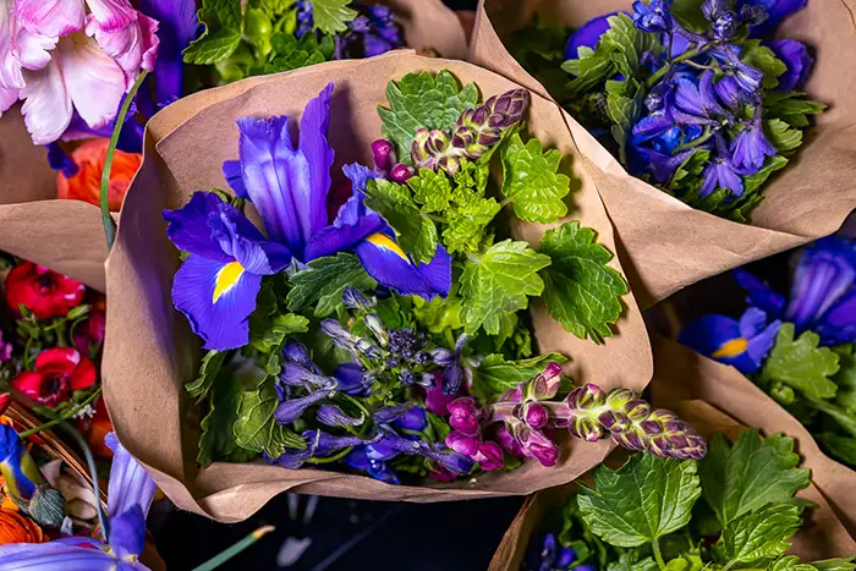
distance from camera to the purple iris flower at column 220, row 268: 0.50 metres.
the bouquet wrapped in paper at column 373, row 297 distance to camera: 0.52 metres.
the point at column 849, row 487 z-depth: 0.59 metres.
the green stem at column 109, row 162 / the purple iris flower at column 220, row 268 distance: 0.06 metres.
